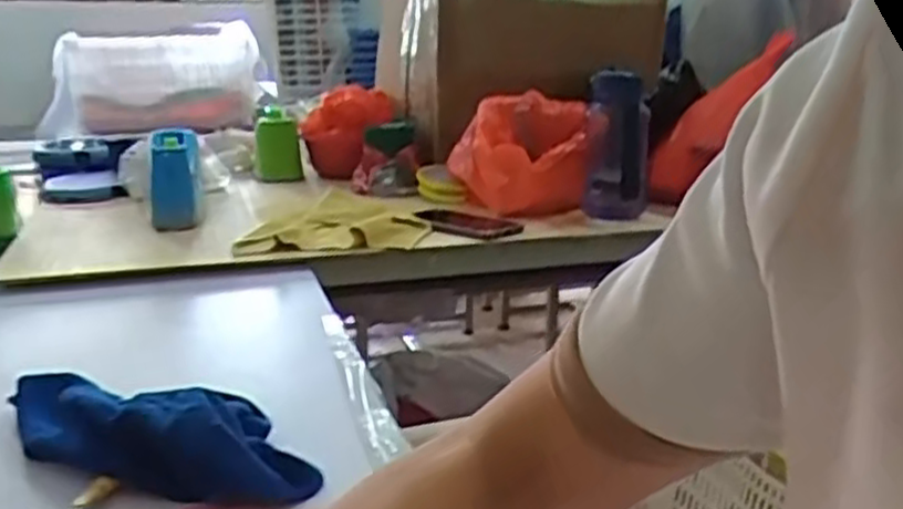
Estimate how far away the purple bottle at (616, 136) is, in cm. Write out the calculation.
Edges: (620, 70), (613, 220)
Real span ≈ 19.2 cm
Span in the image = √((620 - 613)² + (220 - 70)²) = 150 px
Focal length ≈ 850 px
Distance = focal length × real span / span in the image = 850 × 19.2 / 150 = 108.8 cm
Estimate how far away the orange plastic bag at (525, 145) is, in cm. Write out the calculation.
Edges: (447, 158), (586, 158)
Real span ≈ 19.1 cm
Span in the image = 586 - 447 = 139 px
Distance = focal length × real span / span in the image = 850 × 19.1 / 139 = 116.8 cm
